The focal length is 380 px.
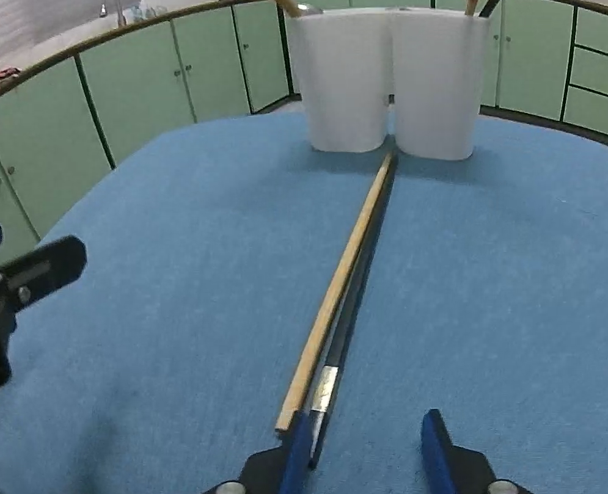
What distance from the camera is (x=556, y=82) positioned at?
149.4cm

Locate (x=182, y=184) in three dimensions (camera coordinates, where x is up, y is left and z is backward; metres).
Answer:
(0.060, 0.110, -0.326)

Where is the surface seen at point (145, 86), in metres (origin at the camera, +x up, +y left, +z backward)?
(0.725, 0.707, -1.437)

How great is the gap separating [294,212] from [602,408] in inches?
8.12

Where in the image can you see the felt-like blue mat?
(549,305)

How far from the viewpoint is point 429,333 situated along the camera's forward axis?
0.495ft

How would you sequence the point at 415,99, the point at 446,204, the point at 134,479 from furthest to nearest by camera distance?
the point at 415,99 > the point at 446,204 > the point at 134,479

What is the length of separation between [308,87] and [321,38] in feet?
0.152

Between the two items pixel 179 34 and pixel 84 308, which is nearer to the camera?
pixel 84 308

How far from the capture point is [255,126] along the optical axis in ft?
1.380

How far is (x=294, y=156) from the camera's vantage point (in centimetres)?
32.5

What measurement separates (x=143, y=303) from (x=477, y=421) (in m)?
0.184

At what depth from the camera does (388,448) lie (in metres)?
0.114

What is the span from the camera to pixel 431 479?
85 mm

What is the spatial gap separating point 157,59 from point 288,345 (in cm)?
171.1

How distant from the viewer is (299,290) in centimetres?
18.7

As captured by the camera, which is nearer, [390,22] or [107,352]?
[107,352]

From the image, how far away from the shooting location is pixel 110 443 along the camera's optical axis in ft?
0.440
